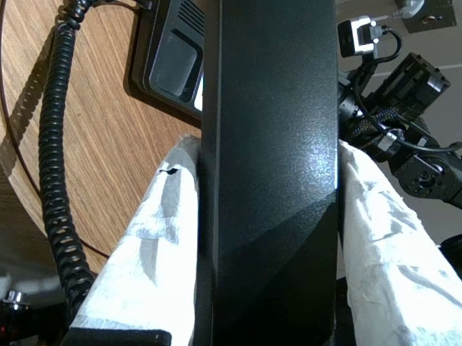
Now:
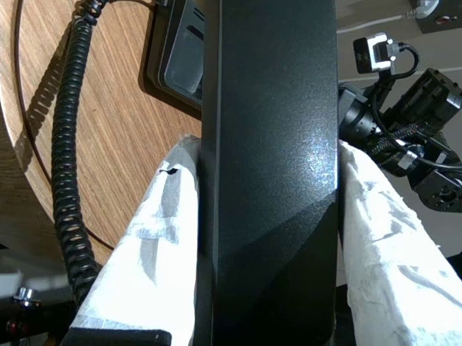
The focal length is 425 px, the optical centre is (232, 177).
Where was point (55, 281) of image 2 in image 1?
[45, 284]
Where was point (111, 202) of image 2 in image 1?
[98, 206]
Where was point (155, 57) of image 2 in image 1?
[140, 60]
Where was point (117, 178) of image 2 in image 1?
[103, 182]
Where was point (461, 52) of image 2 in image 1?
[447, 51]
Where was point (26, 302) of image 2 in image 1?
[15, 305]
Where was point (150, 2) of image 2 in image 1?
[134, 6]
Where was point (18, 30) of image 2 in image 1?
[0, 36]
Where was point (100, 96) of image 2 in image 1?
[84, 100]
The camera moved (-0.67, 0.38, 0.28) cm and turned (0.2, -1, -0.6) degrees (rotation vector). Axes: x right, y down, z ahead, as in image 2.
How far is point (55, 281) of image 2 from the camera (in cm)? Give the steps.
Match in image 1: (45, 284)
Lens distortion: small
Without the rotation = (45, 284) rotated by (-0.2, 1, 0.6) degrees = (53, 283)
Shift in x = 53 - 55 = -2 px, too small to triangulate
Estimated depth ≈ 69.1 cm
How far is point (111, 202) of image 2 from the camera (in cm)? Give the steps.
Match in image 1: (98, 206)
Lens distortion: small
Without the rotation = (98, 206) rotated by (-0.2, 1, 0.6) degrees = (106, 206)
Shift in x = 106 - 111 = -5 px, too small to triangulate
Estimated depth ≈ 37.2 cm
